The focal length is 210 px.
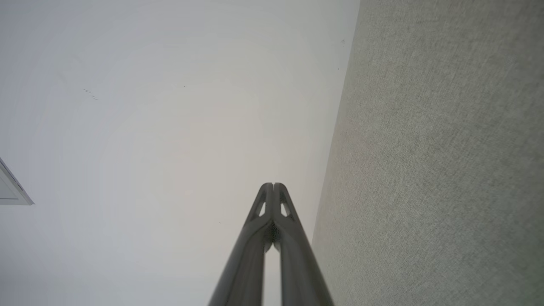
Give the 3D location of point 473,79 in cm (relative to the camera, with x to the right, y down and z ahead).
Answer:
(12.6, -4.6, 12.4)

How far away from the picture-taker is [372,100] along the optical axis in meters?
0.24

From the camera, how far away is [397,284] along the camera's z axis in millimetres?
191

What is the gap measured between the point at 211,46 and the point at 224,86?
9.2 centimetres

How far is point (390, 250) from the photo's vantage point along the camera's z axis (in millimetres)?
202

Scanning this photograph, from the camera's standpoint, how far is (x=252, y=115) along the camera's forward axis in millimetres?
545

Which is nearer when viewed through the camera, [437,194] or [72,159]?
[437,194]

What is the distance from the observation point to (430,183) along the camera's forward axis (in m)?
0.16

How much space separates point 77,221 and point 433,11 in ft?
3.12

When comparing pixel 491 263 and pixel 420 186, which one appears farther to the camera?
pixel 420 186

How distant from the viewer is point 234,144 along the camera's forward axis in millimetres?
569

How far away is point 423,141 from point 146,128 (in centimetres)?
60.1

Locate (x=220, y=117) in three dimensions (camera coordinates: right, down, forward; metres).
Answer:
(-0.129, -0.093, 0.541)

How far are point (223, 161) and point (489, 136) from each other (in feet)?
1.76

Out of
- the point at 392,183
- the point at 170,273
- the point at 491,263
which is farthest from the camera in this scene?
the point at 170,273

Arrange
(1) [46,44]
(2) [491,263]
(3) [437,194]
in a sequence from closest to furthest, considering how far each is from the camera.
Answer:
(2) [491,263], (3) [437,194], (1) [46,44]

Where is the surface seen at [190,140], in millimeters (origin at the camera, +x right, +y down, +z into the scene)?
(-214, -34, 562)

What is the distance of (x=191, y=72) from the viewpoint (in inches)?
19.68

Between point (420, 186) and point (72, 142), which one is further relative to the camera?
point (72, 142)

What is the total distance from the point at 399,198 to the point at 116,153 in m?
0.70

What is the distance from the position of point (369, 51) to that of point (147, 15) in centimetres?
48.9

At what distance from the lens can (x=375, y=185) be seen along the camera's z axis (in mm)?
230

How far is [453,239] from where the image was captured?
13.7cm
